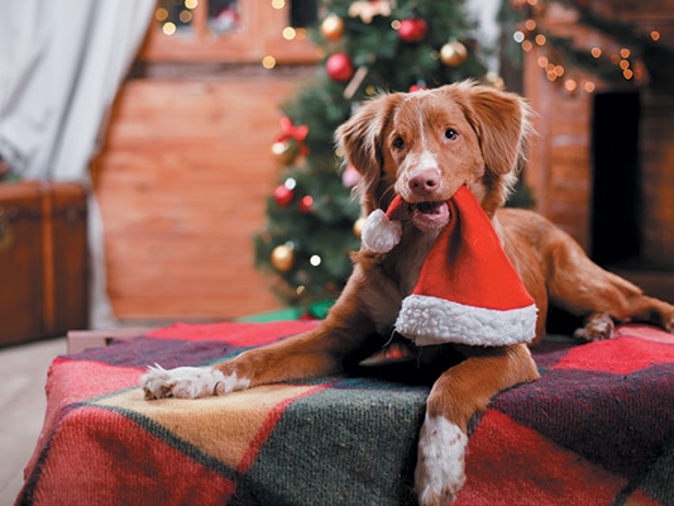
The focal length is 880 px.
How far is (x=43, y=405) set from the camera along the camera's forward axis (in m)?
3.06

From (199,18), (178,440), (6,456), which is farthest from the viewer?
(199,18)

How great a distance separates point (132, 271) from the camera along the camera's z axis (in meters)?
4.64

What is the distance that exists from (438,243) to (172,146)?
10.2 feet

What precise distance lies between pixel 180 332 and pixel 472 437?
1.04 meters

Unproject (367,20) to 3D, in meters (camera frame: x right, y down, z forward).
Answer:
(0.13, -0.96, 3.66)

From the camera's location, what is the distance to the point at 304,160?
157 inches

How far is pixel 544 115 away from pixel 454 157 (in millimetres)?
2397

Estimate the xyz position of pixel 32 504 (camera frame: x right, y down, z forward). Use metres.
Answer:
(-0.51, 0.42, 1.49)

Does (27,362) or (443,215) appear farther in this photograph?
(27,362)

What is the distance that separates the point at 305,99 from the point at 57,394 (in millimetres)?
2275

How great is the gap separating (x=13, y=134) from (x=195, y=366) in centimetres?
293

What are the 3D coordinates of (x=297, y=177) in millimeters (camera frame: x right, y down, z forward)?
(-171, -327, 3846)

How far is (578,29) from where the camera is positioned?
3.84 meters

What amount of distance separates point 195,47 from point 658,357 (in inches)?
129

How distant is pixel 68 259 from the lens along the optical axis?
431 cm

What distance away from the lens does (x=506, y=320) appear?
1617mm

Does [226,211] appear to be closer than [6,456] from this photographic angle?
No

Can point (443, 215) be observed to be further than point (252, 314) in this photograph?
No

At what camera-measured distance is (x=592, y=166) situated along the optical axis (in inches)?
156

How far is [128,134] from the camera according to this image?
4573 mm

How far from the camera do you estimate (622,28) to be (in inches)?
144

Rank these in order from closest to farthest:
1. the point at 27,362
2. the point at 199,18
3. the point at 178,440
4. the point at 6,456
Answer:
the point at 178,440 → the point at 6,456 → the point at 27,362 → the point at 199,18
